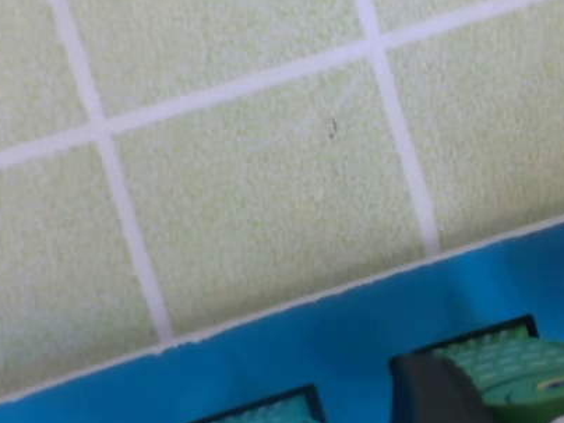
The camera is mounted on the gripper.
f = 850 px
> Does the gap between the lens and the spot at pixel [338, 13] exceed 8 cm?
Yes
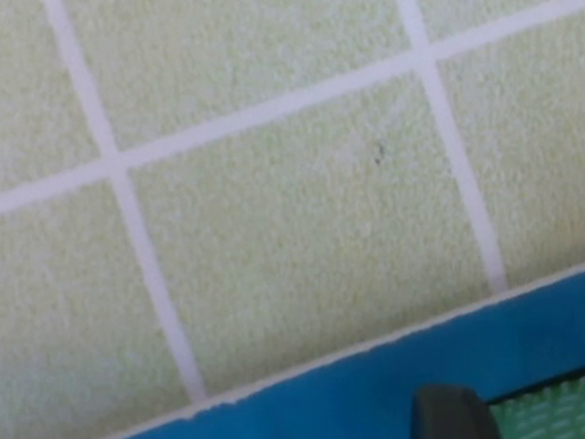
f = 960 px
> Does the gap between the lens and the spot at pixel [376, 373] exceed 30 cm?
No
